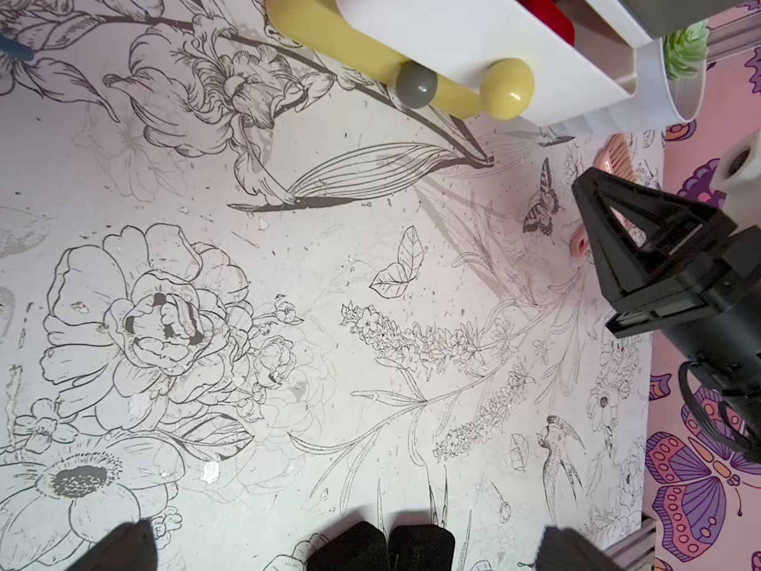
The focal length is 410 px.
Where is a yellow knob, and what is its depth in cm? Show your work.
Position in the image: (506, 92)
Edge pixels: (479, 89), (533, 89)
Size in the image = 533 - 479 = 54 px
Physical size ≈ 3.0 cm
Depth = focal length · physical size / size in the image = 410 · 3.0 / 54 = 22.8 cm
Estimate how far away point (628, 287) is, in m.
0.259
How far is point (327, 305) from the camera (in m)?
0.292
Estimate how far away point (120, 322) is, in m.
0.217
